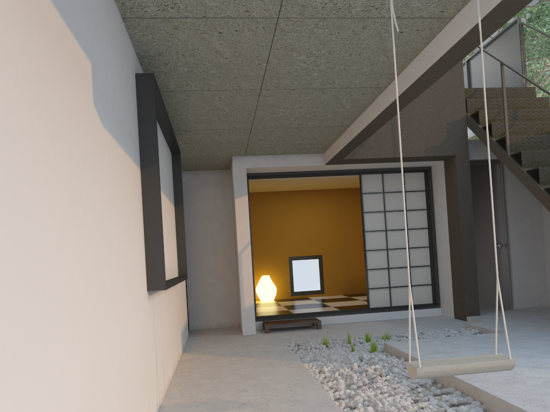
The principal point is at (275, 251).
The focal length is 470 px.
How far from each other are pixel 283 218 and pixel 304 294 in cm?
151

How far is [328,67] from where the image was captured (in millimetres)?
3247

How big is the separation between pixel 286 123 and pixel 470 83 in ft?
15.7

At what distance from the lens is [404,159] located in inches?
232

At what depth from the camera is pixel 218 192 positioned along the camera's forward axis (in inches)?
259

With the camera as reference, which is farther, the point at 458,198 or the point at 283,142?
the point at 458,198

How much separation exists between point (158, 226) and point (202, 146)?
2624 millimetres

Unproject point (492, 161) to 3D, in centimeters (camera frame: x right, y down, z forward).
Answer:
(287, -118, 624)

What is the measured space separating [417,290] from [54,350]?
590 centimetres

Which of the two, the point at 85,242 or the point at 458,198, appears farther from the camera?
the point at 458,198

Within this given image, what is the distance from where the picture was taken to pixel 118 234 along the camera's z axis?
2.06 meters

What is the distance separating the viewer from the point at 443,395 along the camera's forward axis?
291 cm

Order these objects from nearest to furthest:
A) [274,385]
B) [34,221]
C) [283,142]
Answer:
1. [34,221]
2. [274,385]
3. [283,142]

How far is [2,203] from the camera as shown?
0.95 meters

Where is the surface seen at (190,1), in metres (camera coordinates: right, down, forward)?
(-0.41, -1.22, 2.32)

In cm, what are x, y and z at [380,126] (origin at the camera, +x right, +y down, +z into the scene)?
(96, -112, 430)

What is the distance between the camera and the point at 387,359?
3.93 m

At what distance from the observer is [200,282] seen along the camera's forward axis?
21.4 ft

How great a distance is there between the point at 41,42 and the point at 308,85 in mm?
2577

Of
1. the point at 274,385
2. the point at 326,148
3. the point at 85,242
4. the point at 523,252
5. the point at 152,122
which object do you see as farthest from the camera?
the point at 523,252

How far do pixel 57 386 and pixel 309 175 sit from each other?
214 inches

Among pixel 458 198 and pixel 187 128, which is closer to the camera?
pixel 187 128

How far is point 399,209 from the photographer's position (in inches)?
257
